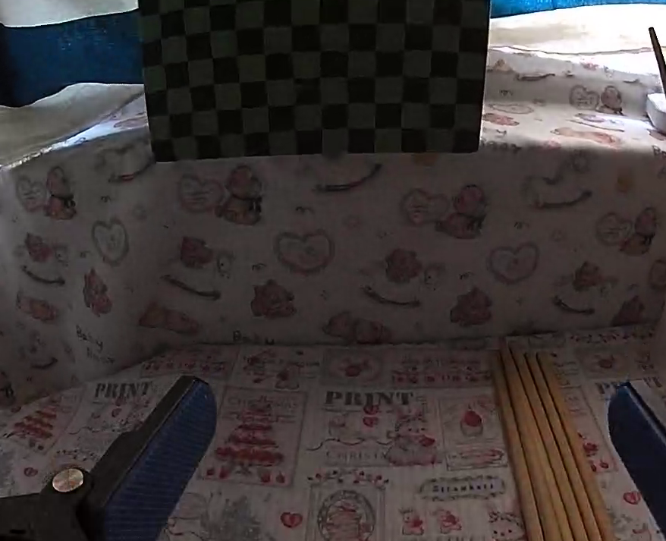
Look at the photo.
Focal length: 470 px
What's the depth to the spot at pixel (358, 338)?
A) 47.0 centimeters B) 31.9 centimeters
B
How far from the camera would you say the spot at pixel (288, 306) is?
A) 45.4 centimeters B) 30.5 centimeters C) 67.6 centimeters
B
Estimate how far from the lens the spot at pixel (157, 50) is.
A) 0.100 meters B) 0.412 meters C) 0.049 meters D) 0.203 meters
D
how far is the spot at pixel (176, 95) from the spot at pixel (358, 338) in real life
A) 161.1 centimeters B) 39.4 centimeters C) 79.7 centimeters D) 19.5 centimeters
D
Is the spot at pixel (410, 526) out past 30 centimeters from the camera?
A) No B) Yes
A
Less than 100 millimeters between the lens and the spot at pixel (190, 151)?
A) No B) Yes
A
